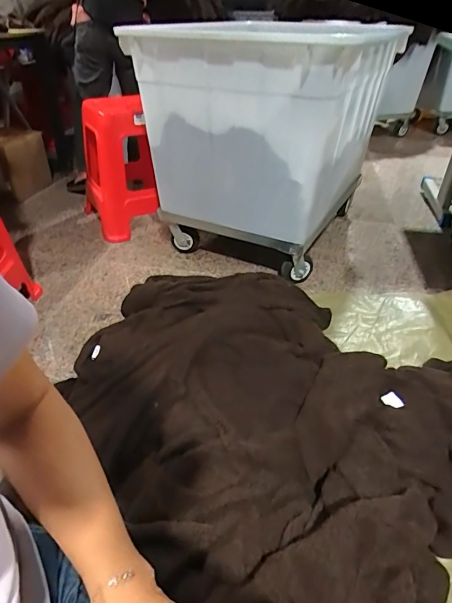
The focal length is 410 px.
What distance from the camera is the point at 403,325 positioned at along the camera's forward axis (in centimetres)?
129.8

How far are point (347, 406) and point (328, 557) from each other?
28.4 cm

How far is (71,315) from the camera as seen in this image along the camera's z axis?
137.6cm

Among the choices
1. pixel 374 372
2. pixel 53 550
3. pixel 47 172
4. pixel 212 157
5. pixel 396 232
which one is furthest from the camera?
pixel 47 172

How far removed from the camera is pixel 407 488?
70.9cm

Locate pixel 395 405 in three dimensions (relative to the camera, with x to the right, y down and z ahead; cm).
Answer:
(34.9, 21.5, 83.6)

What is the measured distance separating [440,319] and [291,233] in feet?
1.866

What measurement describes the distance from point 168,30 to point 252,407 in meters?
1.117

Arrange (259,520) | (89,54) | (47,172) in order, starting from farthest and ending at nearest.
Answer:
(47,172), (89,54), (259,520)

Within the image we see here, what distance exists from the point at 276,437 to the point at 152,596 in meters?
0.531

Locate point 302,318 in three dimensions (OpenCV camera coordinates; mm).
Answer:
(191, 42, 1012)

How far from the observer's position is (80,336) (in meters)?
1.274

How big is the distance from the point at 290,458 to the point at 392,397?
252mm

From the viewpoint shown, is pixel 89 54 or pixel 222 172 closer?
pixel 222 172

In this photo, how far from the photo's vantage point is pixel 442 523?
0.740 metres

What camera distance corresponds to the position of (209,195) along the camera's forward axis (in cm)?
144.5

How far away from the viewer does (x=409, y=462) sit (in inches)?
29.22

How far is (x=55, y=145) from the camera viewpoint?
2.549 m

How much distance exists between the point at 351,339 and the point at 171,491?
2.603 ft

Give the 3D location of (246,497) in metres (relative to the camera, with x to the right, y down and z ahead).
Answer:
(0.035, 0.339, 0.702)

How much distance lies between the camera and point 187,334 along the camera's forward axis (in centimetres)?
97.1

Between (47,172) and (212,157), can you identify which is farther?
(47,172)

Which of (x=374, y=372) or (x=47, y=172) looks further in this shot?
(x=47, y=172)
